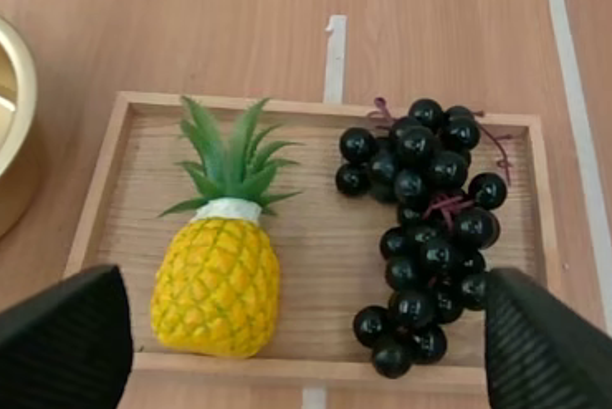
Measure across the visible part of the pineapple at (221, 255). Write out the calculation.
True span ~ 12.3 cm
Edge pixels: (206, 352), (245, 112)
Span in pixels = sqrt((245 - 206)**2 + (352 - 112)**2) = 243 px
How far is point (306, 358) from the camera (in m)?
0.328
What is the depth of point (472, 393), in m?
0.328
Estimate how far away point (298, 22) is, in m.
0.456
